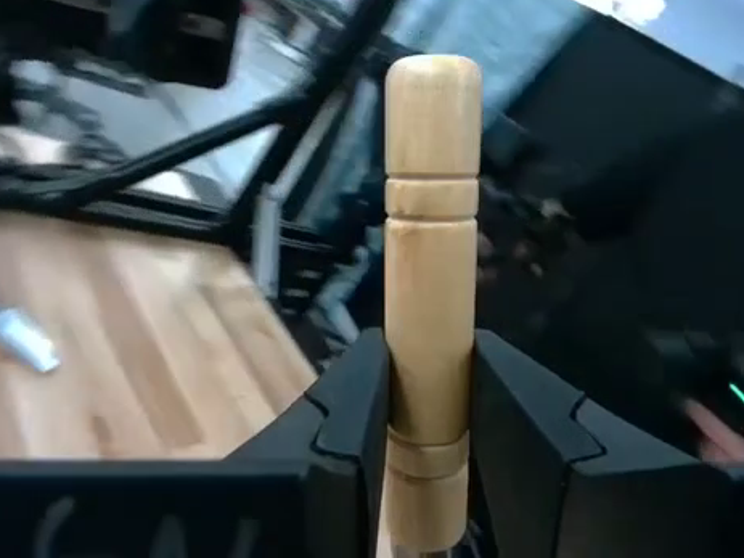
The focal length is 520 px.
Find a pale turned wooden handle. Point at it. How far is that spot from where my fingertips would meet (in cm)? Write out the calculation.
Where the fingertips would meet: at (432, 364), depth ≈ 11.0 cm
Pale turned wooden handle: at (429, 253), depth ≈ 8.7 cm
Ahead = object depth - fingertip depth = 8.7 - 11.0 = -2.3 cm
Right of the fingertips ≈ -0.2 cm
Down from the fingertips ≈ -2.2 cm
Straight-line distance = √(ahead² + right² + down²) = √((-2.3)² + (-0.2)² + (-2.2)²) = 3.2 cm
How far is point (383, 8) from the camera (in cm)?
64.2
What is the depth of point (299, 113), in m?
0.679
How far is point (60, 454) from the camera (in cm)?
36.4
